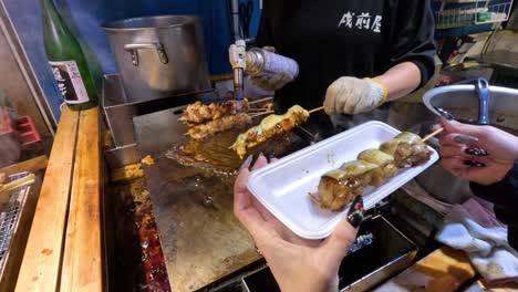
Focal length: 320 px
Which is the closer of the two, the grilled chicken piece @ (x=269, y=129) or the white foam takeout container @ (x=307, y=175)? Answer in JSON.
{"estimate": "white foam takeout container"}
Let me know whether the skewer with onion @ (x=371, y=169) exceeds 3 in in width. Answer in JSON.
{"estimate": false}
What depth would a depth sensor at the camera report for the skewer with onion @ (x=371, y=169) (inches)? Answer in JSON.
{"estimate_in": 12.7}
